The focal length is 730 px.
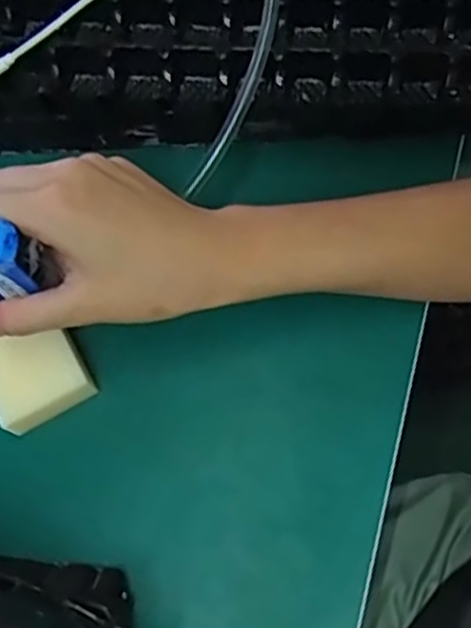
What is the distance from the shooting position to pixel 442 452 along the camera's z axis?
3.934 ft

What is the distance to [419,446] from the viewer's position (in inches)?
47.57

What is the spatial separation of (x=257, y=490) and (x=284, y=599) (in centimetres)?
5.7

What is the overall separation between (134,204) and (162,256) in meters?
0.029

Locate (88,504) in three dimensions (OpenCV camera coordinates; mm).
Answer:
(-79, 104, 404)

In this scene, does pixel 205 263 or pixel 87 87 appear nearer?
pixel 205 263

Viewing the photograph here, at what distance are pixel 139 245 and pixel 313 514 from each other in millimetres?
172

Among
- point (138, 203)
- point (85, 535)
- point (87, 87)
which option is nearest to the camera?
point (138, 203)

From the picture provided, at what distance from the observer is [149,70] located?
44.8 cm

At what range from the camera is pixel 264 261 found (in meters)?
0.373

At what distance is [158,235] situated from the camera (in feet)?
1.171

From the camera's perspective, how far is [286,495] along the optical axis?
39.6cm

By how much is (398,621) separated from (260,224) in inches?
10.83

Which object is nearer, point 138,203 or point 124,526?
point 138,203

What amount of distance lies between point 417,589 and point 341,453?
0.139 metres

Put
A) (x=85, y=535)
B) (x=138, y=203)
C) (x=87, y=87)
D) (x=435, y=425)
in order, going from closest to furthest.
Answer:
(x=138, y=203) → (x=85, y=535) → (x=87, y=87) → (x=435, y=425)

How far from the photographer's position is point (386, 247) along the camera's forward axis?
371mm

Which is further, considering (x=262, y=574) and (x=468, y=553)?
(x=468, y=553)

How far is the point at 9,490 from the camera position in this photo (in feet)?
1.348

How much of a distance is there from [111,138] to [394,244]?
206 millimetres

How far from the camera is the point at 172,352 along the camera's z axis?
0.420 m

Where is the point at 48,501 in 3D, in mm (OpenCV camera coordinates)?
(-102, 103, 407)

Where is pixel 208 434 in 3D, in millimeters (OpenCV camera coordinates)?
(-15, 67, 408)
